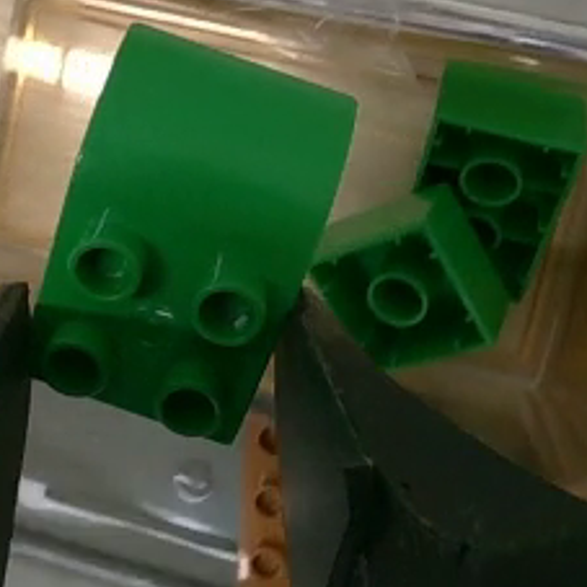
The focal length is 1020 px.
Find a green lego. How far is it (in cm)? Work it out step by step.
Position in the image: (210, 161)
Edges: (126, 406), (246, 62)
Size in the image = √((246 - 126)² + (406 - 62)²) = 364 px
Actual size ≈ 4.8 cm
Depth = focal length × actual size / size in the image = 1020 × 4.8 / 364 = 13.5 cm
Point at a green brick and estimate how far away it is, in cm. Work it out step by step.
Position in the image: (510, 128)
Edges: (424, 154), (564, 200)
Size in the image = √((564 - 424)² + (200 - 154)²) = 147 px
Actual size ≈ 3.0 cm
Depth = focal length × actual size / size in the image = 1020 × 3.0 / 147 = 20.8 cm
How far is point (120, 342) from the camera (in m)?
0.133
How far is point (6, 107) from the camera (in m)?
0.265
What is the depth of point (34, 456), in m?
0.274
